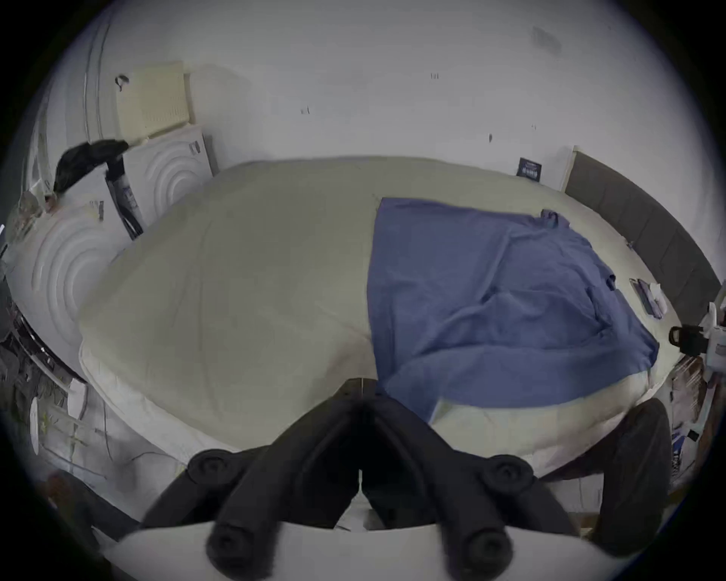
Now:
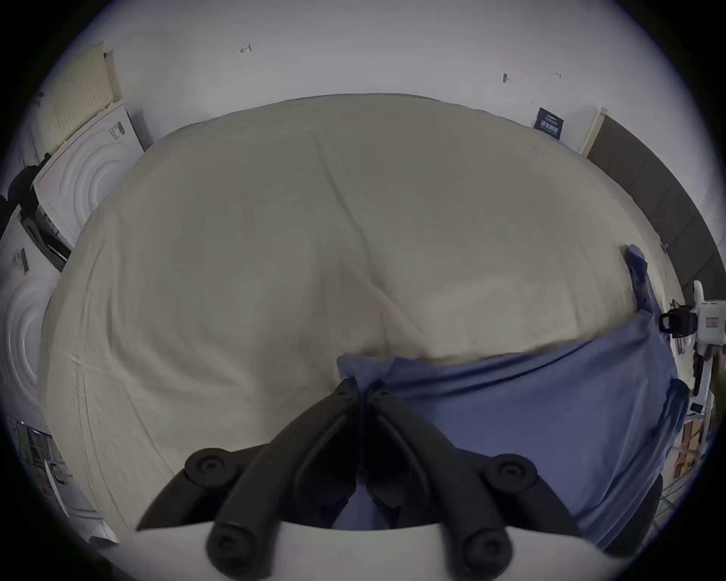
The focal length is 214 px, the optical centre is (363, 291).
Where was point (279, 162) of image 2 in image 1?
[351, 191]
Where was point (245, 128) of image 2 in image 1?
[315, 171]
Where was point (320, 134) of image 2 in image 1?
[368, 180]
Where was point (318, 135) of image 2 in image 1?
[368, 181]
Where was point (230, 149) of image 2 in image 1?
[312, 181]
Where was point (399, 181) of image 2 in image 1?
[412, 202]
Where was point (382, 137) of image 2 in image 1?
[403, 184]
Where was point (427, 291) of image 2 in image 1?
[422, 232]
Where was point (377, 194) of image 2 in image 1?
[402, 206]
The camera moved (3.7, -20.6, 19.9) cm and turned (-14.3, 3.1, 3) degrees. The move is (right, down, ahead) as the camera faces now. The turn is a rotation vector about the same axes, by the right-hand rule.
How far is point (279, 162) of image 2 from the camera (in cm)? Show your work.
In image 1: (351, 191)
Lens distortion: too large to triangulate
Estimated depth ~ 23.8 cm
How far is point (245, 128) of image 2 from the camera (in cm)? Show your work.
In image 1: (315, 171)
Lens distortion: too large to triangulate
Estimated depth ~ 35.6 cm
